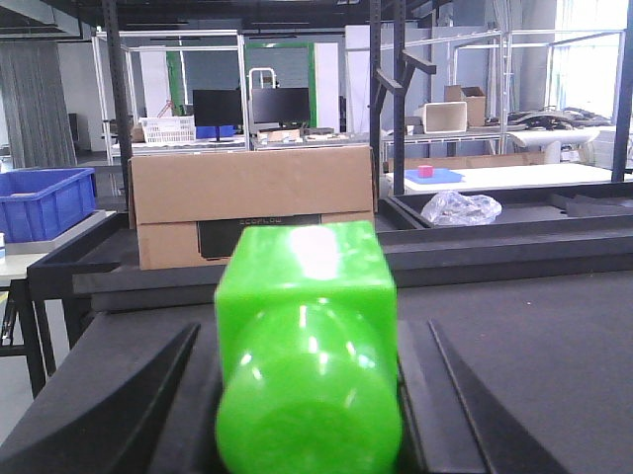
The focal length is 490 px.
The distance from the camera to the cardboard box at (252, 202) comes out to 36.4 inches.
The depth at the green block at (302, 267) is 3.8 inches.
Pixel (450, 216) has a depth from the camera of 64.6 inches.
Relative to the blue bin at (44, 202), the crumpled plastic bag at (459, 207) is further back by 10.1 inches.
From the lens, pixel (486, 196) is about 74.1 inches away.
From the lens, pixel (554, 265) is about 39.0 inches away.
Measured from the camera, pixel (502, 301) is 35.3 inches away.
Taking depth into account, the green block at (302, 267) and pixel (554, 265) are 40.5 inches apart.
